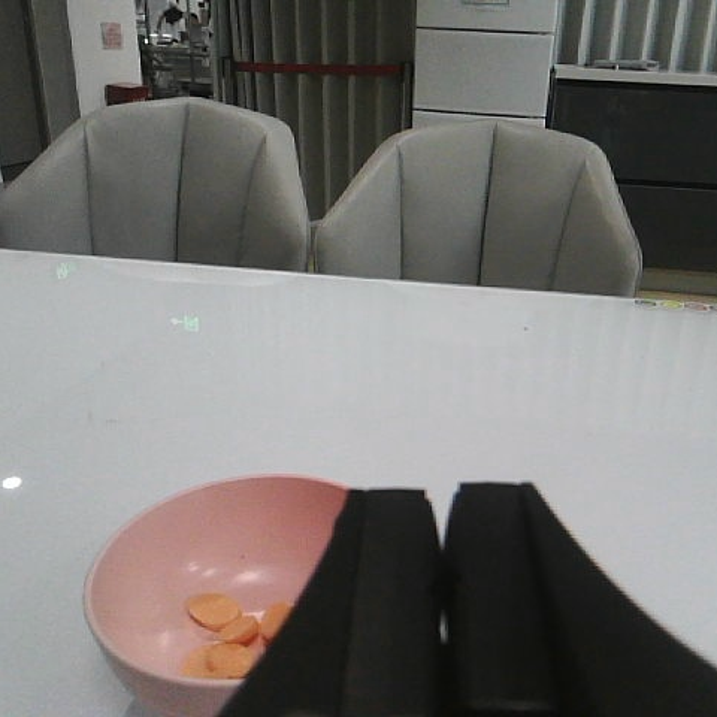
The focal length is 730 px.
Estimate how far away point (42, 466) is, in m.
0.487
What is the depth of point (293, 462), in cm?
50.5
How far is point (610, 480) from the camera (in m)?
0.501
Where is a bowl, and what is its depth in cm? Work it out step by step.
Position in the image: (247, 538)
Edges: (131, 520), (262, 608)
Apparent size = sqrt((262 - 131)^2 + (608 - 520)^2) = 158 px
Real size ≈ 7.7 cm
Distance = focal length * real size / apparent size = 730 * 7.7 / 158 = 35.6 cm
